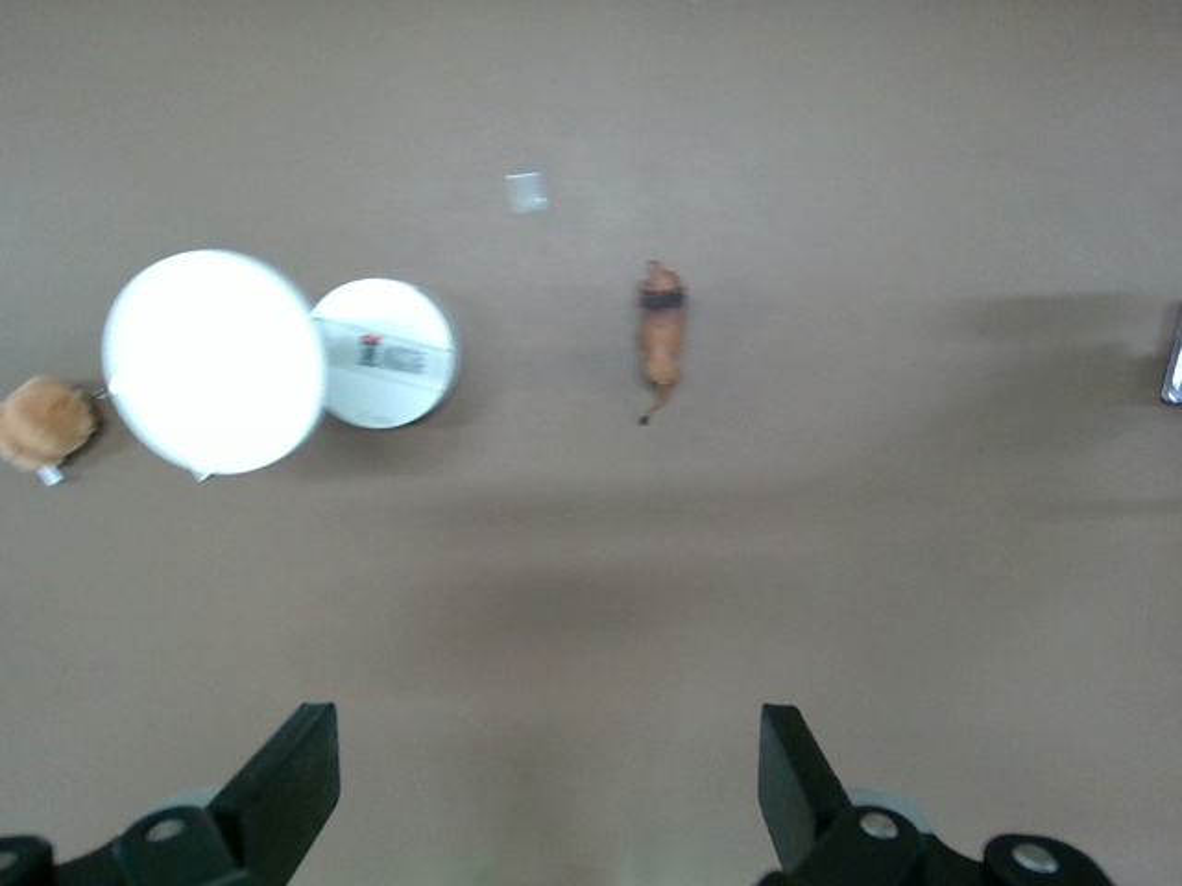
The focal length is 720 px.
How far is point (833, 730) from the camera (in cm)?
64.4
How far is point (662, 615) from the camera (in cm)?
62.7
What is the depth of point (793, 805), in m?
0.122
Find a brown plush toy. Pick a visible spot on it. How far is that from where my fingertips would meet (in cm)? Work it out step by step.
Where the fingertips would meet: pixel (551, 721), depth: about 16.4 cm
Brown plush toy: pixel (47, 416), depth: about 56.4 cm
Forward = object depth - fingertip depth = 56.4 - 16.4 = 40.0 cm
Right of the fingertips: about -42.7 cm
Down from the fingertips: about -9.0 cm
Distance = sqrt(forward^2 + right^2 + down^2) = sqrt(40.0^2 + (-42.7)^2 + (-9.0)^2) = 59.2 cm
